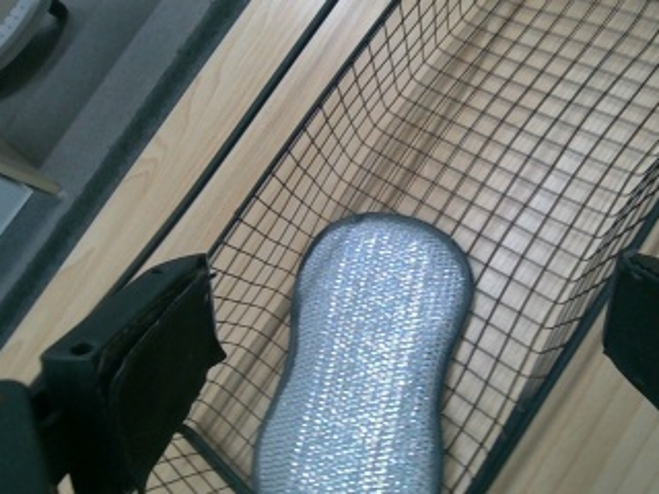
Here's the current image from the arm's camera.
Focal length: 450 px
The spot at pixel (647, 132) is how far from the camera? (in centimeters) 21.9
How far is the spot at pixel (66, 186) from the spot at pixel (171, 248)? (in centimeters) 122.1
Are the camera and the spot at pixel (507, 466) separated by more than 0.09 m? Yes
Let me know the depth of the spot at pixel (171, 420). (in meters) 0.078
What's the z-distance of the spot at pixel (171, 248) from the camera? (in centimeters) 32.1
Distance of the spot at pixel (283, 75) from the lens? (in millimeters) 320
